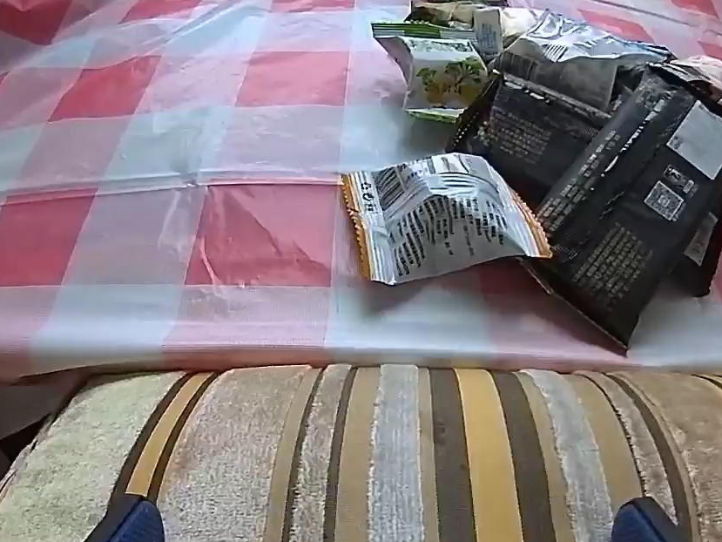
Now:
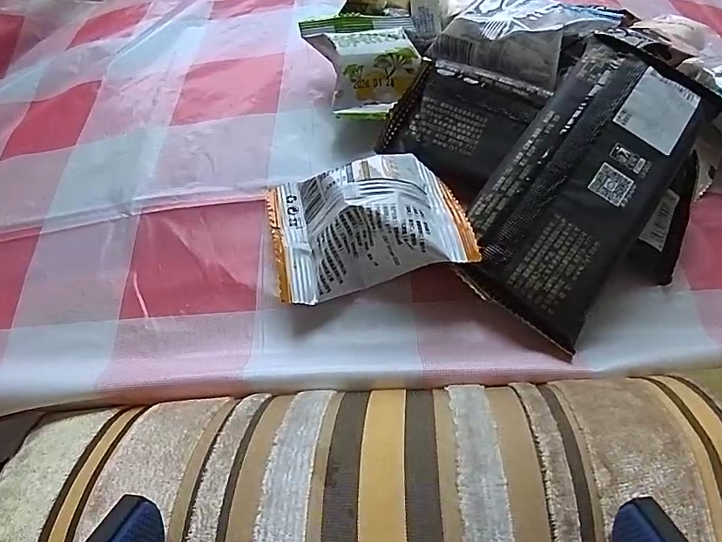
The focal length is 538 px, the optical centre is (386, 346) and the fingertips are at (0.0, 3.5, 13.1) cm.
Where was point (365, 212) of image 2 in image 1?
[449, 202]
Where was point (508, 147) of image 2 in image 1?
[570, 160]
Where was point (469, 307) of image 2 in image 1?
[533, 302]
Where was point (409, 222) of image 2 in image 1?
[490, 215]
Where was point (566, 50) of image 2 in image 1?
[618, 79]
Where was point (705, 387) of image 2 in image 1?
out of view
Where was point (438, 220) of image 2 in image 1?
[512, 217]
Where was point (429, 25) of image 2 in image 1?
[492, 42]
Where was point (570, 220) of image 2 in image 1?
[629, 229]
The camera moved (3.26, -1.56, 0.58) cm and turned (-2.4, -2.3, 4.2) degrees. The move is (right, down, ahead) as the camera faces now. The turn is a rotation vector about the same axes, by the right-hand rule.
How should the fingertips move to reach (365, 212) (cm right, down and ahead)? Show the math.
Match in image 1: (449, 202)
Lens distortion: small
Corrected for the turn = (449, 202) rotated by (2.4, 2.3, -4.2) degrees = (460, 172)
Parallax in x = 460 - 365 = 95 px
Pixels from centre = 460 - 386 = 74 px
Depth = (focal length * move right - pixels from centre * move ahead) / parallax = (538 * 3.26 - 74 * 0.58) / 95 = (1753.88 - 42.92) / 95 = 1710.96 / 95 = 18.0 cm
Right of the camera = (x - centre x) * depth / focal length = (365 - 386) * 18.0 / 538 = -0.7 cm
Down from the camera = (y - centre y) * depth / focal length = (212 - 346) * 18.0 / 538 = -4.5 cm
From the fingertips = (right, down, depth) - fingertips = (-0.7, -4.5, 18.0) - (0.0, 3.5, 13.1) = (-0.7, -8.0, 4.9) cm
Between the fingers? no
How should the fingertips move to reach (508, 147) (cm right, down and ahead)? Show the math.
Match in image 1: (570, 160)
Lens distortion: too large to triangulate
Estimated depth ~ 20.1 cm
Right of the camera ~ 4.9 cm
Down from the camera ~ -8.0 cm
From the fingertips = (right, down, depth) - fingertips = (4.9, -8.0, 20.1) - (0.0, 3.5, 13.1) = (4.9, -11.5, 7.0) cm
Between the fingers? no
